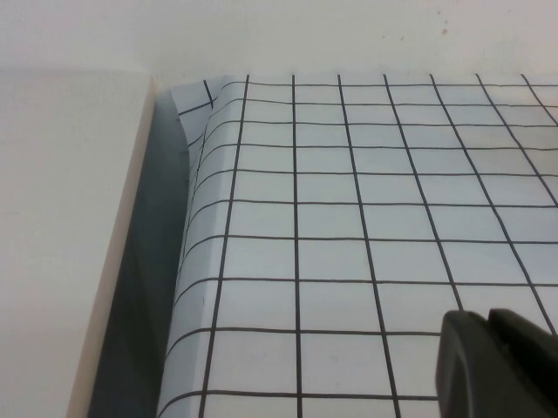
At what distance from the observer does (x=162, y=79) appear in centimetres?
50.2

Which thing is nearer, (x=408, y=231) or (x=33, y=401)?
(x=33, y=401)

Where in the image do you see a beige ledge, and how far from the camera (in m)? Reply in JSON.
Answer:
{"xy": [61, 217], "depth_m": 0.361}

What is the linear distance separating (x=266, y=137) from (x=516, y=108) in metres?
0.242

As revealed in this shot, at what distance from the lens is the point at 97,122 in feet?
1.481

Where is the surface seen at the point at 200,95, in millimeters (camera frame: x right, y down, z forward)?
(-71, -114, 500)

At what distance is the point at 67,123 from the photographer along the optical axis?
0.448 metres

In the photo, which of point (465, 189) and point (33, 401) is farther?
point (465, 189)

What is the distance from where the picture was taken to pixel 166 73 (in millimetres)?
498

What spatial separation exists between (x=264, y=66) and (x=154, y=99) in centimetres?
11.0

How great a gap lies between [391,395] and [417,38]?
1.157ft

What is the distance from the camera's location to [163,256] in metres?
0.553

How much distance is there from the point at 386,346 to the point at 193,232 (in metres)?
0.149

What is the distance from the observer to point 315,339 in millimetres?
288

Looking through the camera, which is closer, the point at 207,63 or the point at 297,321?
the point at 297,321

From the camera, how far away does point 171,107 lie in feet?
1.675

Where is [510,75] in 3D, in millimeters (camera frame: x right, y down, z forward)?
(235, -141, 531)

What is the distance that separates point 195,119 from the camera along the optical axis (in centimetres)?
49.6
